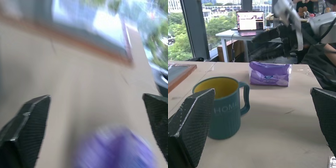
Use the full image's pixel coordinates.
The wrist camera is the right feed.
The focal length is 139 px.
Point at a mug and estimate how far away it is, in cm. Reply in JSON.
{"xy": [222, 104], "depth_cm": 21.5}
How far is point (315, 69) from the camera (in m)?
0.868
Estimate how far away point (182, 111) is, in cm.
6.5
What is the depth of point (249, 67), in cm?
42.8
